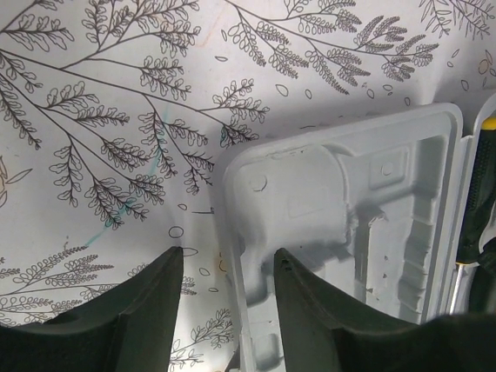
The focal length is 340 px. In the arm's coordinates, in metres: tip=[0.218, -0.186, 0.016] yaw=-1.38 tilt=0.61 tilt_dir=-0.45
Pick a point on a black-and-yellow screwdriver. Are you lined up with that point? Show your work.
Black-and-yellow screwdriver: at (491, 165)
Where the gripper would land if lowered vertically: (226, 255)
Error right in the picture ≈ 0.135 m
Error up in the picture ≈ 0.033 m
Picture right, in the arm's axes = (cos(yaw), sin(yaw)) = (cos(-1.38), sin(-1.38)) = (0.190, -0.982)
Picture up, in the arm's axes = (-sin(yaw), cos(yaw)) = (0.982, 0.190)
Move = error right × picture right + error up × picture up = 0.135 × (0.190, -0.982) + 0.033 × (0.982, 0.190) = (0.058, -0.126) m
Goal = tip + move = (0.218, -0.186) + (0.058, -0.126) = (0.276, -0.312) m
Distance to move = √(0.058² + (-0.126)²) = 0.139 m
Lined up (within 0.02 m)? 0.139 ≥ 0.02, so no
